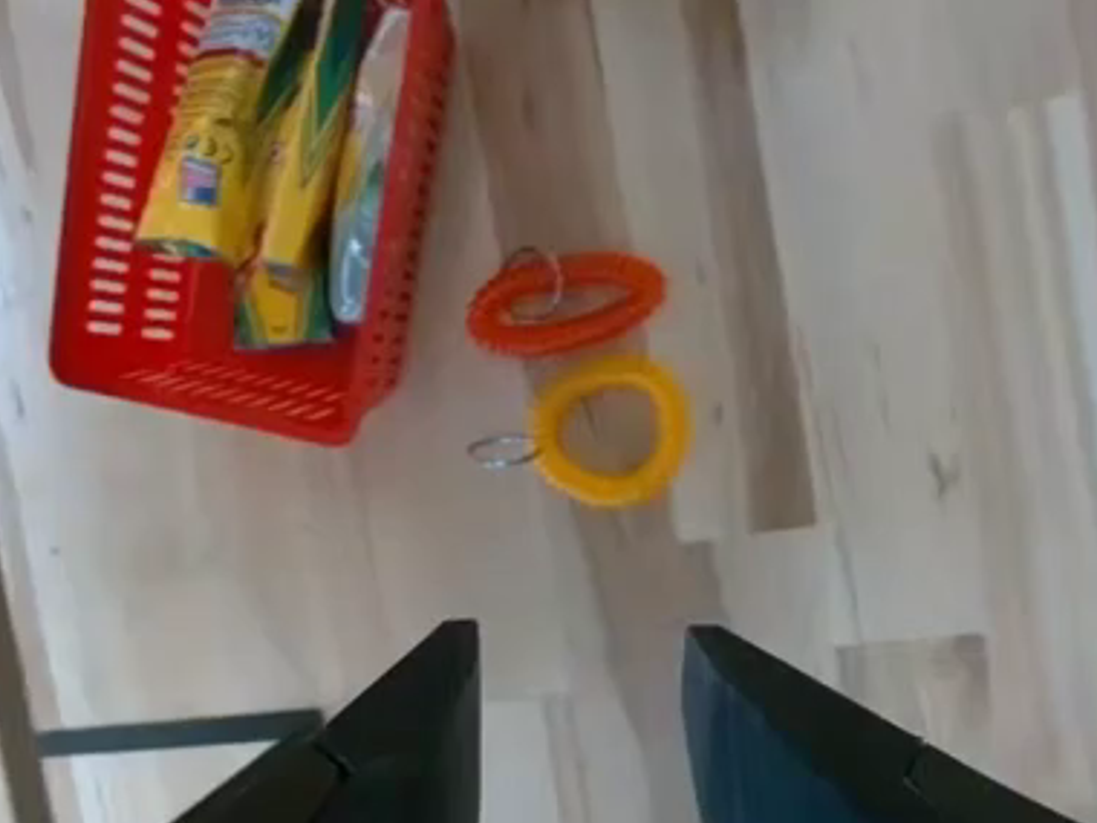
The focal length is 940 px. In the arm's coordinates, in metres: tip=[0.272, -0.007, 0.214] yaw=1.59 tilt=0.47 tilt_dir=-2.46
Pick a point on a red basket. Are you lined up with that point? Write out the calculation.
Red basket: pixel (246, 206)
Spot straight below the gripper: (716, 583)
Gap right in the picture: about -0.140 m
Gap up in the picture: about 0.123 m
Picture right, in the arm's axes = (cos(yaw), sin(yaw)) = (cos(1.59), sin(1.59)) = (-0.019, 1.000)
Picture up, in the arm's axes = (-sin(yaw), cos(yaw)) = (-1.000, -0.019)
Move = gap right * picture right + gap up * picture up = -0.140 * (-0.019, 1.000) + 0.123 * (-1.000, -0.019) = (-0.120, -0.142) m
New position = tip + move = (0.272, -0.007) + (-0.120, -0.142) = (0.152, -0.149) m
Length of the move = sqrt((-0.120)^2 + (-0.142)^2) = 0.186 m
Lined up (within 0.02 m)? 0.186 >= 0.02, so no
